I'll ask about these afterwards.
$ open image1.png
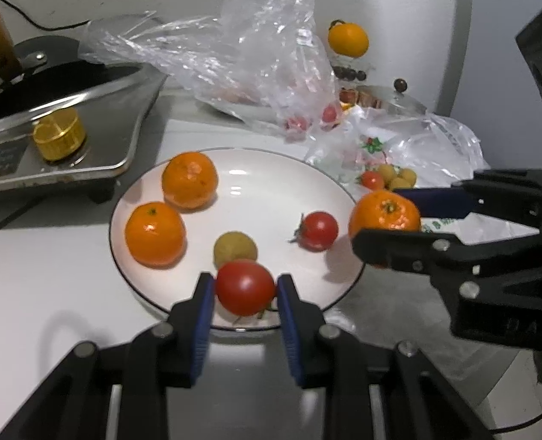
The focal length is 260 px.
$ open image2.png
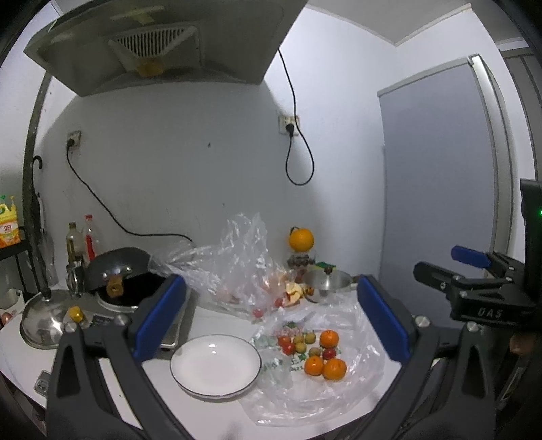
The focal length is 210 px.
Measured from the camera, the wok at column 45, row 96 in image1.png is 18.3 centimeters away.
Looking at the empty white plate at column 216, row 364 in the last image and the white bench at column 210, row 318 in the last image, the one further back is the white bench.
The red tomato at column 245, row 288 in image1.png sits 11.3 centimeters from the camera.
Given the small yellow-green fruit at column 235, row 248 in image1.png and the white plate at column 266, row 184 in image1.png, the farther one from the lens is the white plate.
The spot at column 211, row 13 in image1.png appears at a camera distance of 44.5 centimeters.
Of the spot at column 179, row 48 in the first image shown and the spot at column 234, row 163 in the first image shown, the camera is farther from the spot at column 179, row 48 in the first image shown.
